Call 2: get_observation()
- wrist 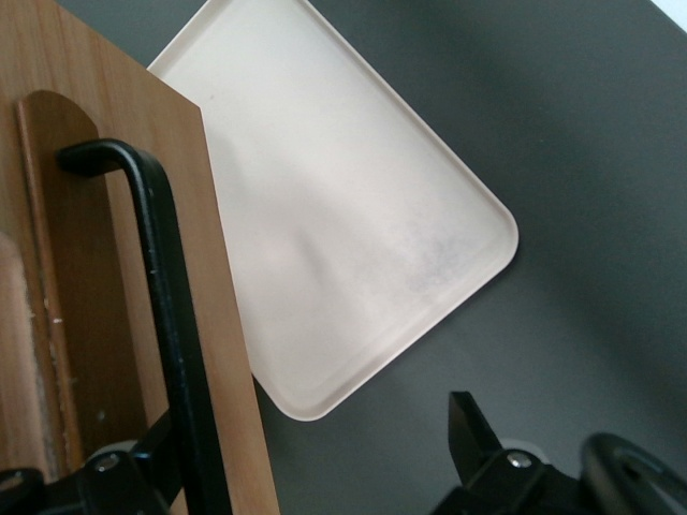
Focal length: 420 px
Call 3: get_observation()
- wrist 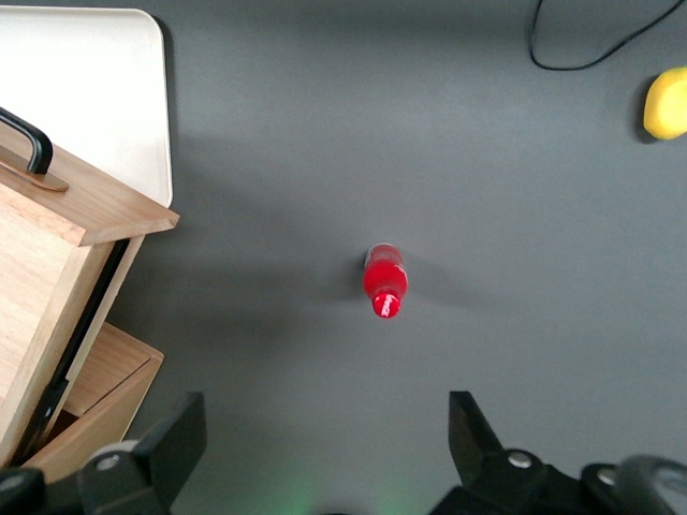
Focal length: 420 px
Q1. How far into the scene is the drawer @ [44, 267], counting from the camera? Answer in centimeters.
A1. Approx. 39.8 cm

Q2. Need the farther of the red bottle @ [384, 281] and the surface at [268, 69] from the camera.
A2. The surface at [268, 69]

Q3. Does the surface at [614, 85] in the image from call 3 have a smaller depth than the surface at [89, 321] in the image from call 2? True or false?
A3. False

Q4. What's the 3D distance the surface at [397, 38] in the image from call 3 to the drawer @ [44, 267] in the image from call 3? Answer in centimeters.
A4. Approx. 47.9 cm

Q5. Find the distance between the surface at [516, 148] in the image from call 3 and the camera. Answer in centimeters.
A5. Approx. 54.7 cm

